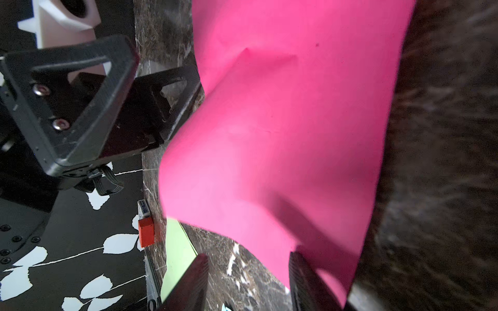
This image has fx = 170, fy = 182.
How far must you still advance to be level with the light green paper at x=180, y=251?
11.2 cm.

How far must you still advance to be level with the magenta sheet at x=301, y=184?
1.0 cm.

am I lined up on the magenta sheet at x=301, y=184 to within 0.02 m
No.

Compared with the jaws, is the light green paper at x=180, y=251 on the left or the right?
Left.

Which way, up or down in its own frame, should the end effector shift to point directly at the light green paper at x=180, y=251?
Down.

